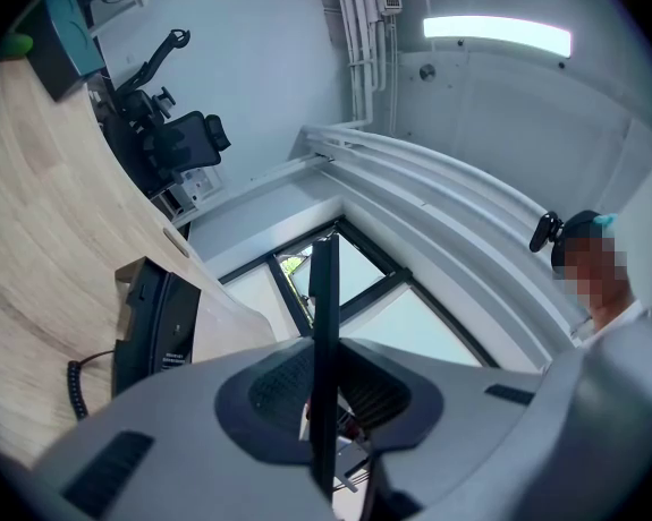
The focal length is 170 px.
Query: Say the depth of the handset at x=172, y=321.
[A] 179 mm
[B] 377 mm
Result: [A]
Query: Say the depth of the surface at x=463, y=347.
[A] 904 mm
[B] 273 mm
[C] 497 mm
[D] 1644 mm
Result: [A]
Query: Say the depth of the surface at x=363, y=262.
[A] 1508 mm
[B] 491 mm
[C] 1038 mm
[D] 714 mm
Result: [A]
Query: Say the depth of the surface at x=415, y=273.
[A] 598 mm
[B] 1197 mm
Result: [B]
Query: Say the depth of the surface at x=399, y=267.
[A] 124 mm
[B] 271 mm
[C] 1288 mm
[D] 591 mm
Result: [C]
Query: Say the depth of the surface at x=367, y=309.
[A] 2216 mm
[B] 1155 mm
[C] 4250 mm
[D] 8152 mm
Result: [B]
